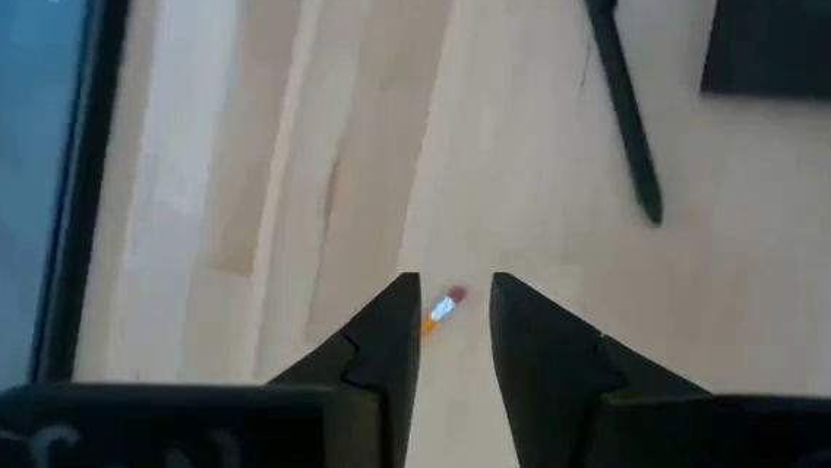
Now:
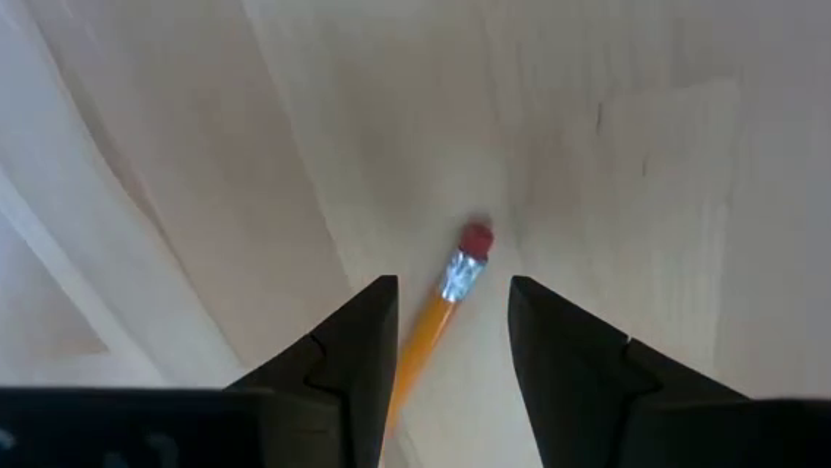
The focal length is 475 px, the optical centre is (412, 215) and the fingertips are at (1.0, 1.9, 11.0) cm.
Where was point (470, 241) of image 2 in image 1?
[454, 293]
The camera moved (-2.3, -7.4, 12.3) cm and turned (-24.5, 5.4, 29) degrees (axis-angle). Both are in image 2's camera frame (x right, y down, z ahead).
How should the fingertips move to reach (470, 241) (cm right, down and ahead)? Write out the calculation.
Match in image 1: (454, 293)
Lens distortion: small
Corrected for the turn = (454, 293) rotated by (24.5, -5.4, -29) degrees = (392, 75)
Shift in y = 75 - 241 = -166 px
Pixels from centre = 75 - 215 = -140 px
Depth = (focal length * move down - pixels from centre * move ahead) / shift = (475 * (-7.4) - (-140) * 12.3) / (-166) = (-3515 - (-1722)) / (-166) = -1793 / (-166) = 10.8 cm
Right of the camera = (x - centre x) * depth / focal length = (470 - 412) * 10.8 / 475 = 1.3 cm
Down from the camera = (y - centre y) * depth / focal length = (241 - 215) * 10.8 / 475 = 0.6 cm
From the fingertips = (right, down, depth) - fingertips = (1.3, 0.6, 10.8) - (1.0, 1.9, 11.0) = (0.3, -1.3, -0.2) cm
If I closed now, would that point be between the fingertips? maybe
